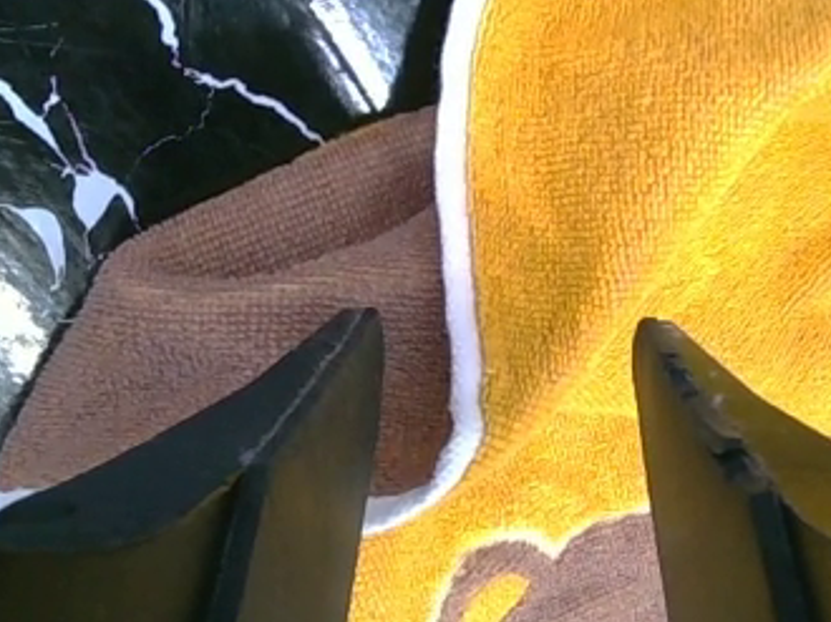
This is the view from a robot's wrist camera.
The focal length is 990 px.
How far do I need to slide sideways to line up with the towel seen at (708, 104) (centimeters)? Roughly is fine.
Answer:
3 cm right
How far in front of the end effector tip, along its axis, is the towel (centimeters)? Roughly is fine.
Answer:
4 cm
